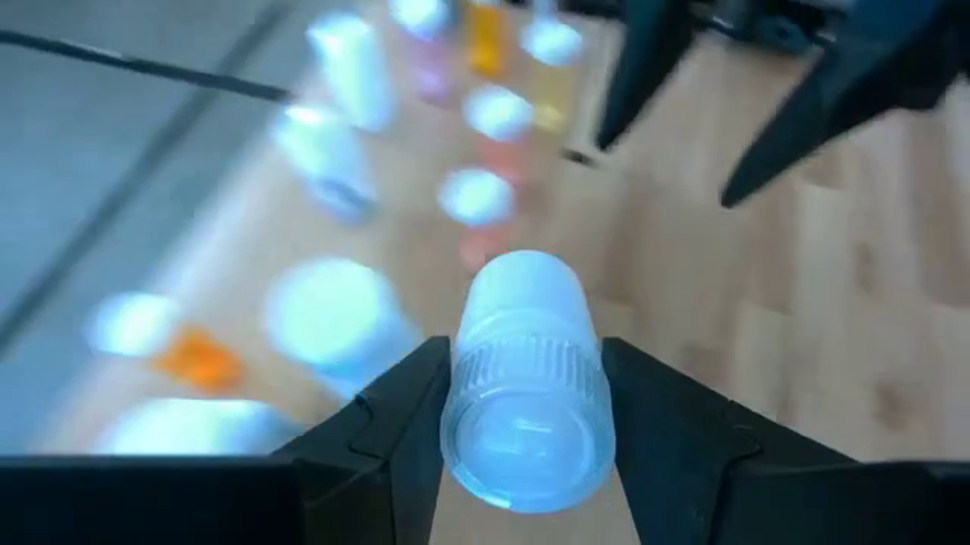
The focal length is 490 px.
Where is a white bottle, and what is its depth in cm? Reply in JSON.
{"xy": [344, 38], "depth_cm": 27.9}
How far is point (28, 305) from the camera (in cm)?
142.7
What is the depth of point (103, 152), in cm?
171.8
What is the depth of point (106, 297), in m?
1.425
